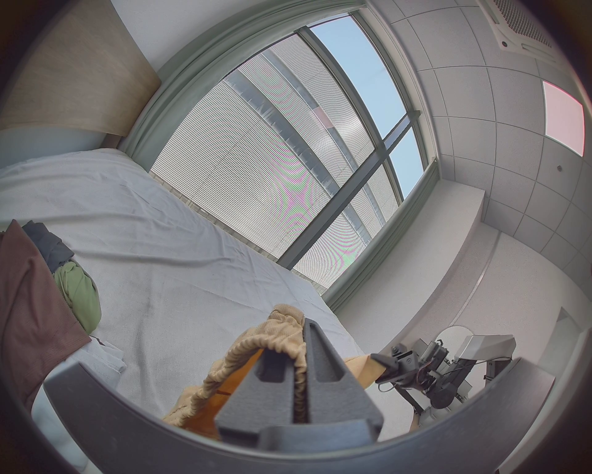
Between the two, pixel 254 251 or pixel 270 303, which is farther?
pixel 254 251

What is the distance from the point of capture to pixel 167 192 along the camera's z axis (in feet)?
2.492

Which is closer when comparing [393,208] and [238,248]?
[238,248]

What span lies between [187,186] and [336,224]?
4.407 ft

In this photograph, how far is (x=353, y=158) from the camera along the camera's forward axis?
4.826 ft

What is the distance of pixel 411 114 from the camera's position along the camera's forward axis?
4.889ft

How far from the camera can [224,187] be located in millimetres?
1074

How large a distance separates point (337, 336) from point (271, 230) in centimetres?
97.6

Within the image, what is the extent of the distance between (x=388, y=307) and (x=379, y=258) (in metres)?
0.631

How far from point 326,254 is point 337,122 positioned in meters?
1.306

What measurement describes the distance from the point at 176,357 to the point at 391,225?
2.174m

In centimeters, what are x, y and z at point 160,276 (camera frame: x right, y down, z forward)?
(-36.6, 10.6, 34.5)

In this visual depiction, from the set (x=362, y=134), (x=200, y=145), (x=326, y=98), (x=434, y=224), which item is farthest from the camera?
(x=434, y=224)

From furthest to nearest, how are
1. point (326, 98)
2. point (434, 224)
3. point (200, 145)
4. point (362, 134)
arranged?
point (434, 224), point (362, 134), point (326, 98), point (200, 145)

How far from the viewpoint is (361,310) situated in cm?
183.0

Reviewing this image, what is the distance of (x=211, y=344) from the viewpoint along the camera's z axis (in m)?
0.318

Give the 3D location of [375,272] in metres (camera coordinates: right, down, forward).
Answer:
(1.081, 0.462, 2.002)

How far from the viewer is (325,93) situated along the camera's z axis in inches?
42.22

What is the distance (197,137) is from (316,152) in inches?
36.97

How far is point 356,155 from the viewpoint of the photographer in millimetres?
1470

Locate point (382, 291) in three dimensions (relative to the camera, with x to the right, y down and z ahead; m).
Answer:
(1.095, 0.673, 1.812)

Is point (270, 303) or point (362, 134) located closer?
point (270, 303)

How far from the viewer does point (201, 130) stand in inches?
33.07
